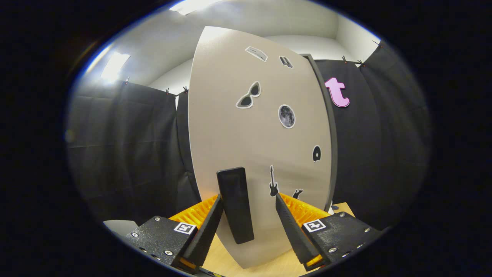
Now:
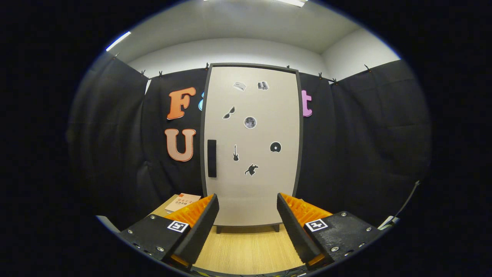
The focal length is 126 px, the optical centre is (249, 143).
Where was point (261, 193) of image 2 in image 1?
hidden
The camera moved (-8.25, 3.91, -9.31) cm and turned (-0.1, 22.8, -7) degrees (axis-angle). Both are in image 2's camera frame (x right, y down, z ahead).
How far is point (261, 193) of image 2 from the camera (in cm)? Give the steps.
In image 1: hidden, so can't triangulate
Depth by eye ≈ 39.9 cm
